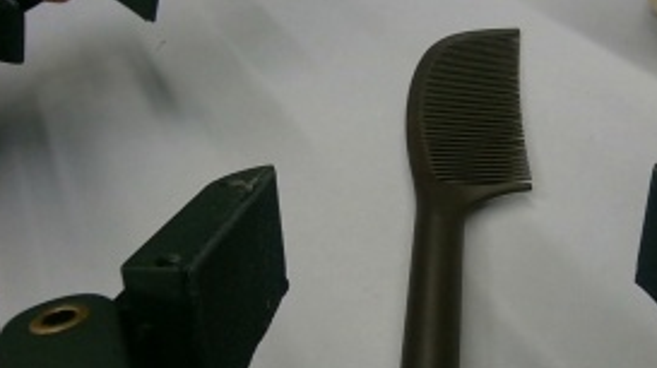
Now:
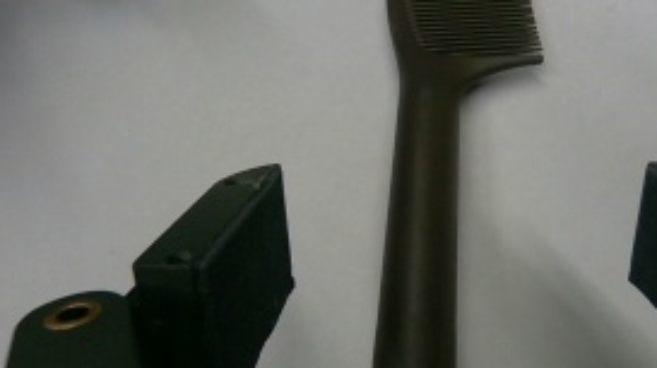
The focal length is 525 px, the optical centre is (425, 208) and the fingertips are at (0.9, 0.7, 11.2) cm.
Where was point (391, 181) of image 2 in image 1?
[407, 291]
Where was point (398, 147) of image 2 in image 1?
[413, 263]
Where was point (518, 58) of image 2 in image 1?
[513, 186]
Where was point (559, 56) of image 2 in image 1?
[547, 182]
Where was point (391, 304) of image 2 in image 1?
out of view
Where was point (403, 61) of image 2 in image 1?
[418, 186]
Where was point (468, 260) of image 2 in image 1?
[470, 358]
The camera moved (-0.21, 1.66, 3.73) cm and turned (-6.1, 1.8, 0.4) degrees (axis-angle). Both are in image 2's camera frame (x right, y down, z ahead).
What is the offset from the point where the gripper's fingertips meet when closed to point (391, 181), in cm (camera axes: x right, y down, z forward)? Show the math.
Match in image 1: (407, 291)
Lens distortion: small
Corrected for the turn = (407, 291) rotated by (6.1, -1.8, -0.4) degrees = (391, 235)
Shift in y = 235 - 181 = 54 px
Pixels from centre = 235 - 208 = 27 px
Depth = (focal length · move down - pixels from centre · move ahead) / shift = (525 · 1.66 - 27 · 3.73) / 54 = (871.5 - 100.71) / 54 = 770.79 / 54 = 14.3 cm
Right of the camera = (x - centre x) · depth / focal length = (391 - 425) · 14.3 / 525 = -0.9 cm
Down from the camera = (y - centre y) · depth / focal length = (181 - 208) · 14.3 / 525 = -0.7 cm
From the fingertips = (right, down, depth) - fingertips = (-0.9, -0.7, 14.3) - (0.9, 0.7, 11.2) = (-1.8, -1.4, 3.1) cm
Is that point where the fingertips would close? no
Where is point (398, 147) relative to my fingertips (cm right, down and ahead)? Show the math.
Match in image 1: (413, 263)
Lens distortion: small
Corrected for the turn = (413, 263) rotated by (6.1, -1.8, -0.4) degrees = (397, 207)
Shift in y = 207 - 147 = 60 px
Pixels from centre = 207 - 208 = -1 px
Depth = (focal length · move down - pixels from centre · move ahead) / shift = (525 · 1.66 - (-1) · 3.73) / 60 = (871.5 - (-3.73)) / 60 = 875.23 / 60 = 14.6 cm
Right of the camera = (x - centre x) · depth / focal length = (398 - 425) · 14.6 / 525 = -0.8 cm
Down from the camera = (y - centre y) · depth / focal length = (147 - 208) · 14.6 / 525 = -1.7 cm
From the fingertips = (right, down, depth) - fingertips = (-0.8, -1.7, 14.6) - (0.9, 0.7, 11.2) = (-1.7, -2.4, 3.4) cm
Is that point where the fingertips would close? no
